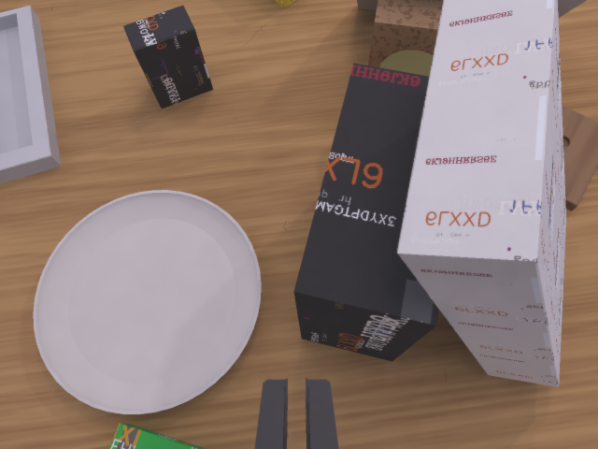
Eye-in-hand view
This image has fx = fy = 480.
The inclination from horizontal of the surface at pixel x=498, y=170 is 26°.
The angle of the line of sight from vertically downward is 23°.
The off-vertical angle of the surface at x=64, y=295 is 70°.
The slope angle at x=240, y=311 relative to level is 22°.
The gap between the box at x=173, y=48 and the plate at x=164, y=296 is 73 mm.
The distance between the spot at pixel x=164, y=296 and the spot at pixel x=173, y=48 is 161 mm.
